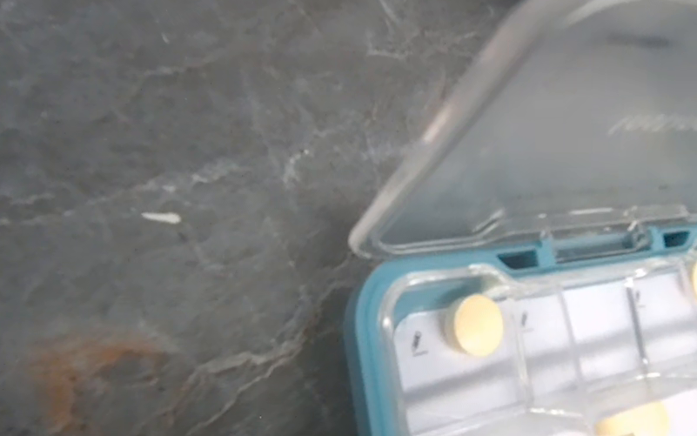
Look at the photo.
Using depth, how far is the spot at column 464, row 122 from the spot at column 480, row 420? Around 6.6 centimeters, point to point.
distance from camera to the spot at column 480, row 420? Maybe 11.0 centimeters.
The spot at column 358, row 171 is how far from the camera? The camera is 12.0 centimeters from the spot at column 358, row 171.
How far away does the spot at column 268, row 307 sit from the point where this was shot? 10.8 centimeters from the camera.
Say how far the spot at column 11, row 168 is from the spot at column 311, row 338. Best guess: 5.3 centimeters.
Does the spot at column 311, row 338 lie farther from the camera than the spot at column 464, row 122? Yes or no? Yes.
